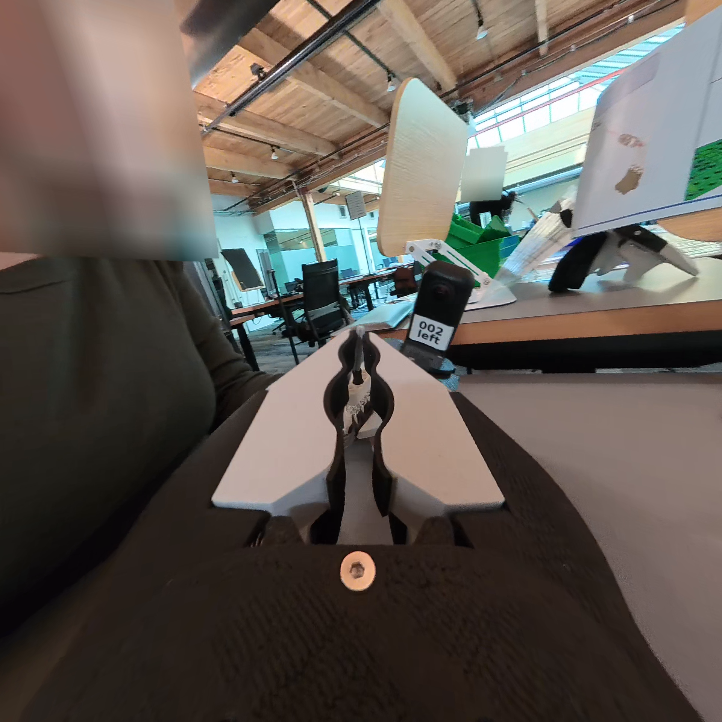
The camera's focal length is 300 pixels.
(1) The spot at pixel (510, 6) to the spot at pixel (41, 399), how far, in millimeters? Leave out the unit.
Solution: 5704
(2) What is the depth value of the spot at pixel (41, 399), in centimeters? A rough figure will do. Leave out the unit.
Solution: 22
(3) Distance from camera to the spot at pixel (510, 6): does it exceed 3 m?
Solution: yep
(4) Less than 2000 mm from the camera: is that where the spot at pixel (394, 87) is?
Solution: nope
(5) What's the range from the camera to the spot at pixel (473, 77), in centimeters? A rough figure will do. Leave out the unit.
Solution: 442
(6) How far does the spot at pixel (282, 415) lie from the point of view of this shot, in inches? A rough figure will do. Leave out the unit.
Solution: 3
